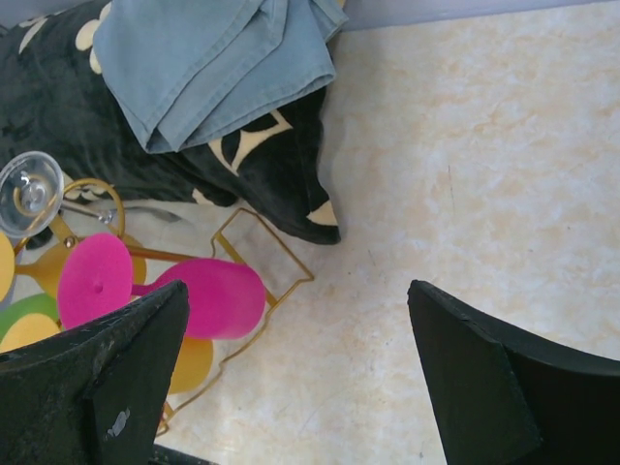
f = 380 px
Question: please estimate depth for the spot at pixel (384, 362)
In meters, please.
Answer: That's 0.511 m.

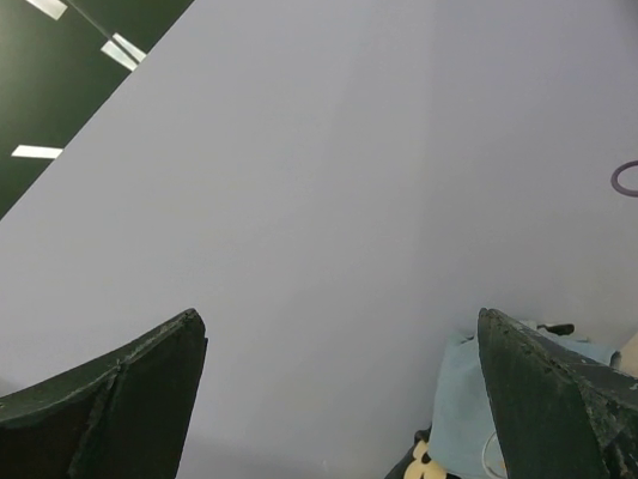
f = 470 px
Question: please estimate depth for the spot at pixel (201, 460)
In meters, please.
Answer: That's 0.836 m.

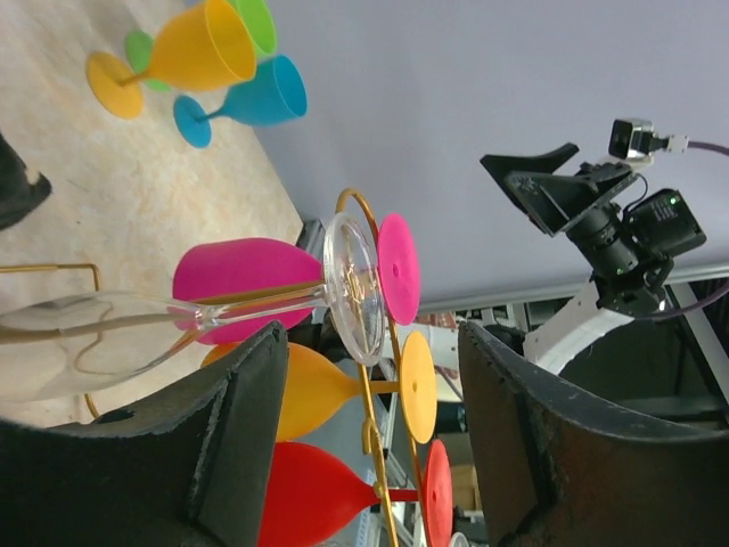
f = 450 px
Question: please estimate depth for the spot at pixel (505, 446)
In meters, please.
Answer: That's 0.095 m.

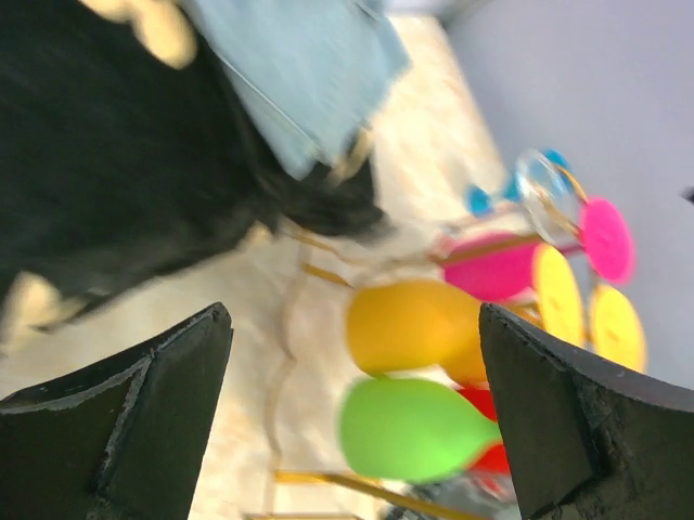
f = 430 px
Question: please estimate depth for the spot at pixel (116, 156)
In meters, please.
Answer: That's 0.291 m.

